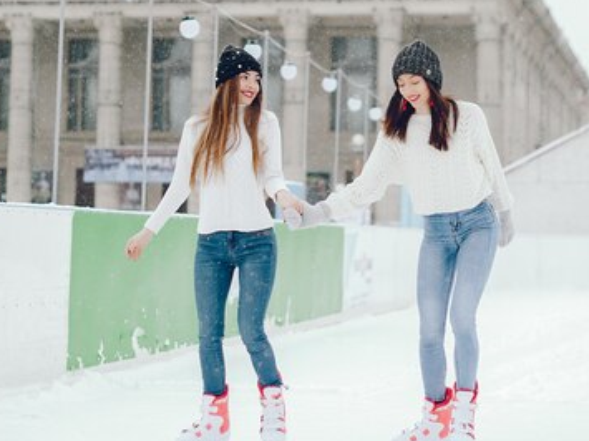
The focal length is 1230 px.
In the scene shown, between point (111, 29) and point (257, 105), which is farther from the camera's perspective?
point (111, 29)

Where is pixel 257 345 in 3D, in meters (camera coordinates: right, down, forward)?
(-0.15, 0.52, 5.15)

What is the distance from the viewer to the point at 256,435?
591 centimetres

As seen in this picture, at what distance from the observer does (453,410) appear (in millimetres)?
5124

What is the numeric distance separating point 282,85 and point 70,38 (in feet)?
32.7

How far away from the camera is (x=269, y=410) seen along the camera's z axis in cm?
513

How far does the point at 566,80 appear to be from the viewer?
215ft

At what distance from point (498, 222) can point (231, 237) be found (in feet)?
3.73

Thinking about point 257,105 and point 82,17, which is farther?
point 82,17

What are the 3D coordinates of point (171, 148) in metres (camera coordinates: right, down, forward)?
(-2.93, -1.72, 29.44)

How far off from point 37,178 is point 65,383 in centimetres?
3959

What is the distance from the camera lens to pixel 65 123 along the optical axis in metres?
49.2

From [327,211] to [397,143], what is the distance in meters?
0.42

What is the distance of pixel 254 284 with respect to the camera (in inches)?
199

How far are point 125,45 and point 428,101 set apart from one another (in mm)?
45461

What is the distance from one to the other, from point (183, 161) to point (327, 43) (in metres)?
42.5

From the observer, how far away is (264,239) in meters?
5.12

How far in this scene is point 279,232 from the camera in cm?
1290

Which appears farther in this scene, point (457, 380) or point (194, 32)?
point (194, 32)

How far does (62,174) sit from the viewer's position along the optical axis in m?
48.8

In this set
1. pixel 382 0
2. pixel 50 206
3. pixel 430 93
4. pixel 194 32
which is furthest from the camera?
pixel 382 0

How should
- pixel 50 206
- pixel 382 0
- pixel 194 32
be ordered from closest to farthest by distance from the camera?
pixel 50 206 < pixel 194 32 < pixel 382 0

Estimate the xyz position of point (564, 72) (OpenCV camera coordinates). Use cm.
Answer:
(1415, -776, 6374)
